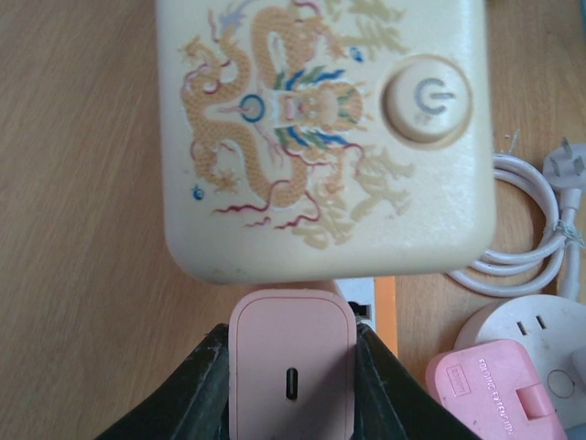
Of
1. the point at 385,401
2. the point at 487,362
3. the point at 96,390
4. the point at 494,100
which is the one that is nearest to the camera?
the point at 385,401

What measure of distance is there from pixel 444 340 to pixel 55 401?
10.23 inches

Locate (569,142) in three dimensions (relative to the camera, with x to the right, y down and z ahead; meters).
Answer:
(0.227, -0.061, 0.288)

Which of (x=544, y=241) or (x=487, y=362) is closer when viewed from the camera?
(x=487, y=362)

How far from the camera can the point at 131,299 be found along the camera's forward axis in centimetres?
25.5

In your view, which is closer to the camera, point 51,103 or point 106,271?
point 106,271

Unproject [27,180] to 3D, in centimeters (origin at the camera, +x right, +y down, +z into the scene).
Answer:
(-21.8, -3.1, 29.4)

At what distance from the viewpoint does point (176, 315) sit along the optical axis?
25.0cm

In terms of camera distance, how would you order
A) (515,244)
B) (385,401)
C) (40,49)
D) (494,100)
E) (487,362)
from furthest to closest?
1. (40,49)
2. (494,100)
3. (515,244)
4. (487,362)
5. (385,401)

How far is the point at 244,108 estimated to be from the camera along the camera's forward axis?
6.6cm

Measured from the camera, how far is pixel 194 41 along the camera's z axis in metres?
0.066

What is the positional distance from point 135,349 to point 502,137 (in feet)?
1.064

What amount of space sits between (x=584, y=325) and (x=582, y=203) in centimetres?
10.6

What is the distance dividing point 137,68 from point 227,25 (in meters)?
0.315

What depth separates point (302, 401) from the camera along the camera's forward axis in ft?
0.267

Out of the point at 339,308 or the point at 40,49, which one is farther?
the point at 40,49

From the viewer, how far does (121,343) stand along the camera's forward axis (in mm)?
244

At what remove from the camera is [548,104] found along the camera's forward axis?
0.993 ft

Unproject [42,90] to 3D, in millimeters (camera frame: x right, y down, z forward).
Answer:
(-229, -117, 328)

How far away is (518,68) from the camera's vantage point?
31.8 cm

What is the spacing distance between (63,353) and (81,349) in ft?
0.042

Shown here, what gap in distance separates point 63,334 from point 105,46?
26.6 cm

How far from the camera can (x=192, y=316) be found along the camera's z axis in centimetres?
24.9
